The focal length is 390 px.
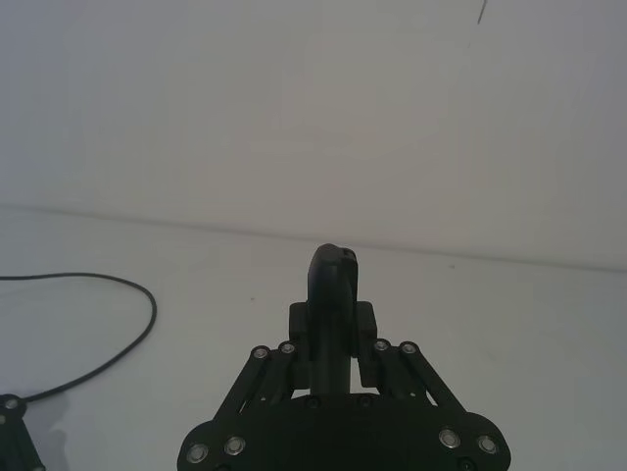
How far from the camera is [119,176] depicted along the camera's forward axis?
0.556 meters

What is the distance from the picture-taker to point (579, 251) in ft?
1.616

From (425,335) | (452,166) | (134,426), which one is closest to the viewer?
(134,426)

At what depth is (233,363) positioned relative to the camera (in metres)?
0.341

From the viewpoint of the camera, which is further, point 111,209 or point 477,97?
point 111,209

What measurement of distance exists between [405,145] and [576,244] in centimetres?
25.6

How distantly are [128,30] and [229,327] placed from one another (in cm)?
37.0

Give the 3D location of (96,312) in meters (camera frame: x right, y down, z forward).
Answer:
(-0.221, 0.079, 0.394)

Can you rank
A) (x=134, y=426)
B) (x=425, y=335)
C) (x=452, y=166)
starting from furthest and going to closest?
(x=452, y=166)
(x=425, y=335)
(x=134, y=426)

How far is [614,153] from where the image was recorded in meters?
0.434

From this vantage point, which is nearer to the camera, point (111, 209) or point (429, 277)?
point (429, 277)

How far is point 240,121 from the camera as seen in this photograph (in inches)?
19.23

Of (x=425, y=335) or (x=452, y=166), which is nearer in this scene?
(x=425, y=335)

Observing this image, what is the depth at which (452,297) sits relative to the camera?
1.397 ft

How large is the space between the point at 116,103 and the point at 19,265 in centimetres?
23.5

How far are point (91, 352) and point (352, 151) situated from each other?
1.166 ft

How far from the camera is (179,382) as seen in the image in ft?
1.056

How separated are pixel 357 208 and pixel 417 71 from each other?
0.597ft

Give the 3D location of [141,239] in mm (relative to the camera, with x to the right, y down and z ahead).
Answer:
(-230, 5, 521)

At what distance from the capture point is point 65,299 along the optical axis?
1.345 feet

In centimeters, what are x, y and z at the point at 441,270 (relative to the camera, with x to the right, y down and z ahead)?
(15.8, 4.2, 47.1)

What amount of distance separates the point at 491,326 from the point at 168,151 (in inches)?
17.80

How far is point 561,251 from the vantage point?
49.6cm
